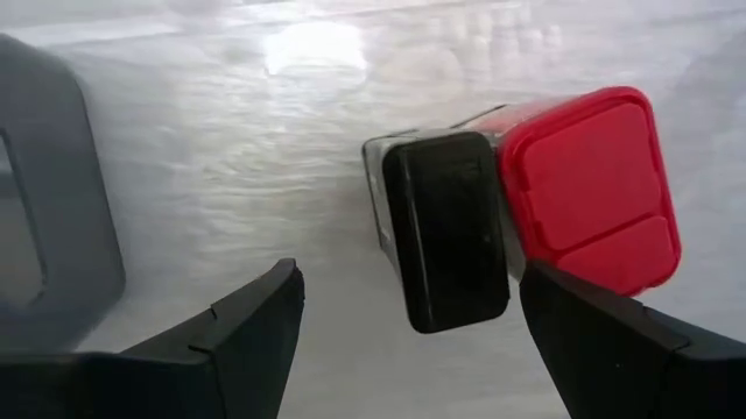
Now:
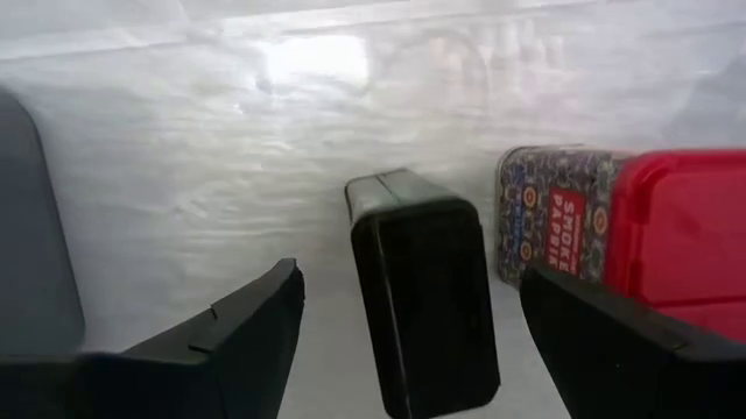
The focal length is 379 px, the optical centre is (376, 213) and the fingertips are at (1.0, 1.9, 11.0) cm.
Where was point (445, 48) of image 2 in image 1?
[444, 30]
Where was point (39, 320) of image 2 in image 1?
[86, 273]
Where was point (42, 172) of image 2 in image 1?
[88, 138]
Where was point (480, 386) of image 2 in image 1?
[493, 300]
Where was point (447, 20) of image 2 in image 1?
[442, 8]
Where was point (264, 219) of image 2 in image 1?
[287, 177]
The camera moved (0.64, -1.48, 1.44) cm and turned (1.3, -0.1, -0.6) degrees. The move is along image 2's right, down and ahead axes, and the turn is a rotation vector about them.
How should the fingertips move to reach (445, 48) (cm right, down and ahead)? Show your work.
Match in image 1: (444, 30)
Lens distortion: too large to triangulate
Estimated depth ≈ 14.2 cm
Right of the camera = (x − centre x) × depth / focal length = (445 − 376) × 14.2 / 379 = 2.6 cm
Down from the camera = (y − centre y) × depth / focal length = (48 − 213) × 14.2 / 379 = -6.2 cm
Offset = (right, down, depth) − fingertips = (2.6, -6.2, 14.2) − (1.0, 1.9, 11.0) = (1.6, -8.1, 3.2) cm
Between the fingers? no
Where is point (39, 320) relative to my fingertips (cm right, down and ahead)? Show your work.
Match in image 1: (86, 273)
Lens distortion: small
With the camera's turn undone = (86, 273) rotated by (-1.3, 0.1, 0.6) degrees = (85, 279)
Shift in x = 85 − 39 = 46 px
Pixels from centre = 85 − 376 = -291 px
Depth = (focal length × move right − pixels from centre × move ahead) / shift = (379 × 0.64 − (-291) × 1.44) / 46 = (242.56 − (-419.04)) / 46 = 661.6 / 46 = 14.4 cm
Right of the camera ≈ -13.0 cm
Down from the camera ≈ 4.1 cm
Offset = (right, down, depth) − fingertips = (-13.0, 4.1, 14.4) − (1.0, 1.9, 11.0) = (-14.0, 2.2, 3.4) cm
Between the fingers? no
